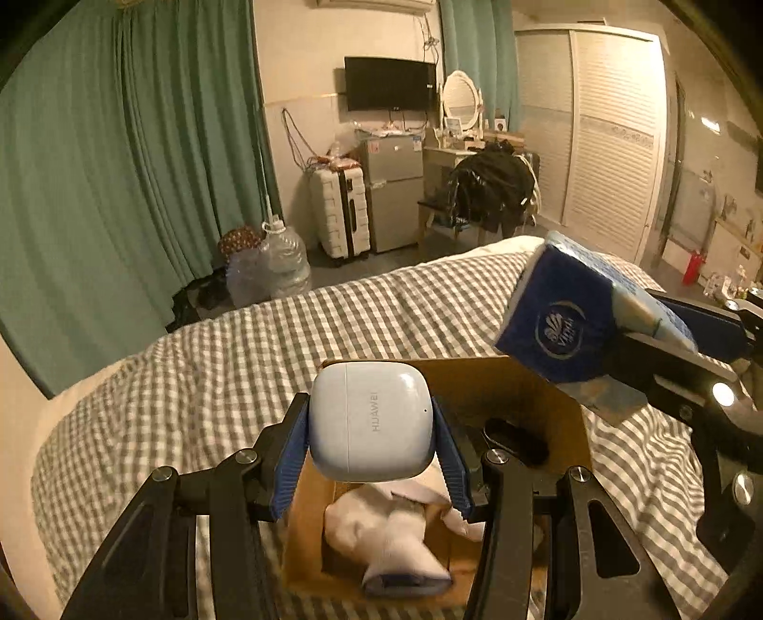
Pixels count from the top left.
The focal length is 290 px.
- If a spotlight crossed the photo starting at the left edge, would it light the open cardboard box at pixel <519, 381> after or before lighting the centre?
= after
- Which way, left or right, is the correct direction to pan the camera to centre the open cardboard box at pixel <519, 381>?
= right
